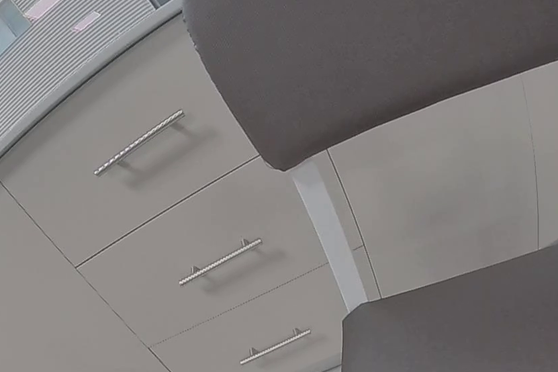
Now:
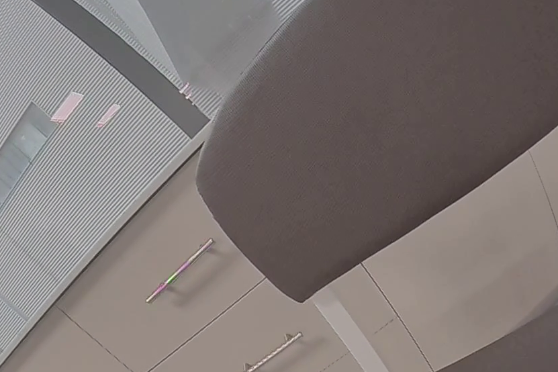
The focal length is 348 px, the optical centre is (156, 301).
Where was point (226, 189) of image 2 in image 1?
[219, 13]
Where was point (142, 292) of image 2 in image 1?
[92, 164]
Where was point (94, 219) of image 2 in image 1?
hidden
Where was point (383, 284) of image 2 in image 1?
[356, 206]
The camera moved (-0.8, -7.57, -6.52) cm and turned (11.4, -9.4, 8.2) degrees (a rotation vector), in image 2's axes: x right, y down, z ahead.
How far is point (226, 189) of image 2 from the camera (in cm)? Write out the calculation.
In image 1: (219, 13)
Lens distortion: too large to triangulate
Depth by eye ≈ 31.4 cm
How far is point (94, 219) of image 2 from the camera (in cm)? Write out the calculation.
In image 1: hidden, so can't triangulate
Depth by eye ≈ 104.7 cm
